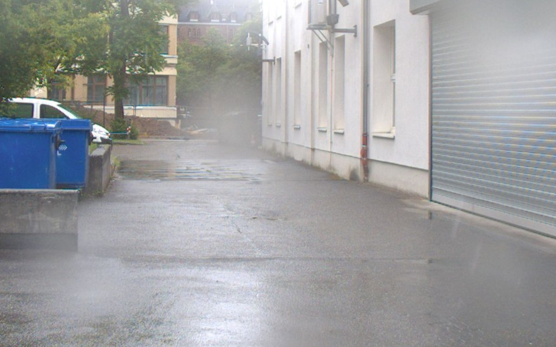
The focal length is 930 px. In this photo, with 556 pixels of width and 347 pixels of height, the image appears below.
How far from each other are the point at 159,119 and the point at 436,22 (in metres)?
63.9

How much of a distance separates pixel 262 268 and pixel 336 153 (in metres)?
15.5

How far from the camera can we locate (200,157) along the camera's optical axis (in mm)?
30980

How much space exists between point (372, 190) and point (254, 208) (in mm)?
4326

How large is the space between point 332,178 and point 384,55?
3.46 metres

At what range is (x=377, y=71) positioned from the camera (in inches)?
816

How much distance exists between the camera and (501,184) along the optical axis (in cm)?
1397

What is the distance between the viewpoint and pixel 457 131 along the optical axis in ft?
51.2

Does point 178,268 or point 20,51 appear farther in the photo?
point 20,51

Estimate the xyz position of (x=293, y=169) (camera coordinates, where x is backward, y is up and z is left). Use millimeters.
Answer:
(-25254, 108, -410)

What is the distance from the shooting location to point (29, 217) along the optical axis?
29.7 ft

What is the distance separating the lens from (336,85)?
78.6 feet

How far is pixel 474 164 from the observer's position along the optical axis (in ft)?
49.2

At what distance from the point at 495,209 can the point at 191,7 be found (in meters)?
37.3

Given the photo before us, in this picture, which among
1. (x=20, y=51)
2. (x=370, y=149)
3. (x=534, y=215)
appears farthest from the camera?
(x=370, y=149)

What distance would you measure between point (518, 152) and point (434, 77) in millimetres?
3779

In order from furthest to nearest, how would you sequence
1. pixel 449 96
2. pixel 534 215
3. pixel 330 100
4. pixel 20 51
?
pixel 330 100, pixel 20 51, pixel 449 96, pixel 534 215

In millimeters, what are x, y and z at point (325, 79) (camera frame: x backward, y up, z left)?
(-25956, 2490, -1307)

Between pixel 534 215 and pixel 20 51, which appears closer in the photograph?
pixel 534 215

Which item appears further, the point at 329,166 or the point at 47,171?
the point at 329,166

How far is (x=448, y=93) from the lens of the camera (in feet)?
52.3

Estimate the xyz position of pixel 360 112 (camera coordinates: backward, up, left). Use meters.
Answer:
(-21.44, 1.34, -1.88)

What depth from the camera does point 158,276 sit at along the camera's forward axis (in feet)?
27.3
